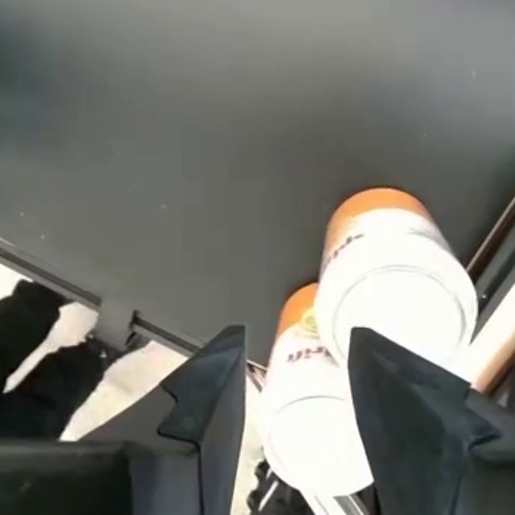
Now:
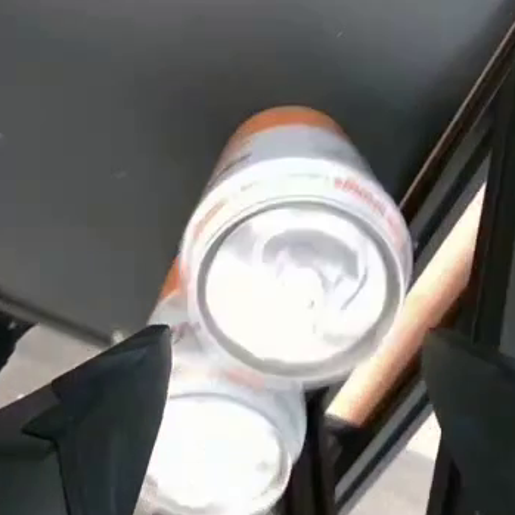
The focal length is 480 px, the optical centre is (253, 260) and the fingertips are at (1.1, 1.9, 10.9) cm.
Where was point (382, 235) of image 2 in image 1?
[454, 290]
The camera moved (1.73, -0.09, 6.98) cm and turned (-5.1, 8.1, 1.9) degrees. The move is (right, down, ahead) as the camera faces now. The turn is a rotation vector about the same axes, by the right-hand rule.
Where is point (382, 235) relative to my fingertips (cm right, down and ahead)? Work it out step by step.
Same point in image 1: (454, 290)
Lens distortion: small
Corrected for the turn = (454, 290) rotated by (5.1, -8.1, -1.9) degrees = (378, 241)
Parallax in y = 241 - 235 = 6 px, too small to triangulate
Depth by eye ≈ 13.0 cm
Right of the camera = (x - centre x) * depth / focal length = (382 - 253) * 13.0 / 480 = 3.5 cm
Down from the camera = (y - centre y) * depth / focal length = (235 - 260) * 13.0 / 480 = -0.7 cm
From the fingertips = (right, down, depth) - fingertips = (3.5, -0.7, 13.0) - (1.1, 1.9, 10.9) = (2.4, -2.6, 2.1) cm
If I closed now, would that point be between the fingertips? no
